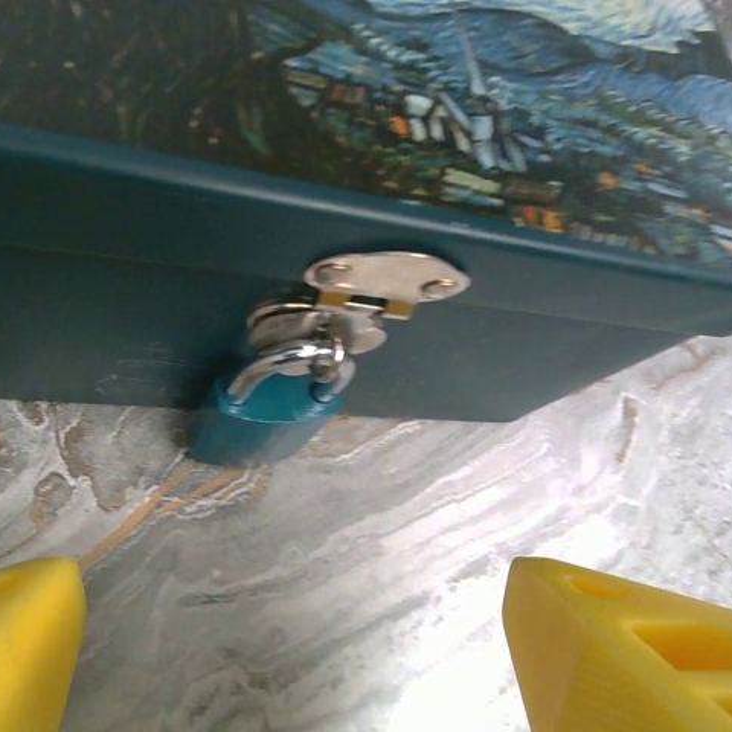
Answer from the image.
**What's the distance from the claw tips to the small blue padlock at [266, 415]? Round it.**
0.03 meters.

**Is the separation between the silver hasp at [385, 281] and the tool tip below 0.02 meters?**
No.

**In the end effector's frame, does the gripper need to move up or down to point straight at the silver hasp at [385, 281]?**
Up.

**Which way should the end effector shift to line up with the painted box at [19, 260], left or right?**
Left.

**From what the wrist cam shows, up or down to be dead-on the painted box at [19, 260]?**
Up.

